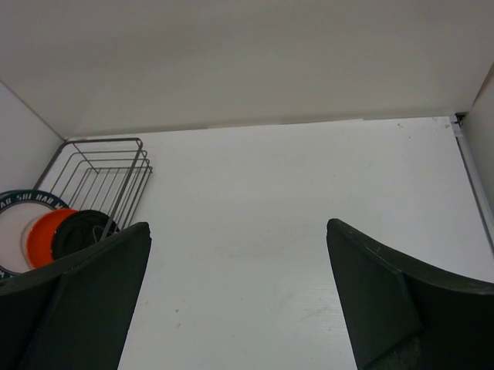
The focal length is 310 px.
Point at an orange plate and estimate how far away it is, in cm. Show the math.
Position in the image: (38, 246)
Edges: (31, 266), (59, 209)
Apparent span = √((59 − 31)² + (266 − 209)²) = 64 px
Actual span ≈ 11.9 cm
Distance = focal length × actual span / apparent span = 310 × 11.9 / 64 = 57.6 cm
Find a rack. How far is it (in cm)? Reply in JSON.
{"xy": [102, 175], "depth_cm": 84.7}
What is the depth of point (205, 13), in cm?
59.5
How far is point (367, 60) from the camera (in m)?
0.631
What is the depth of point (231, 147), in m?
0.800
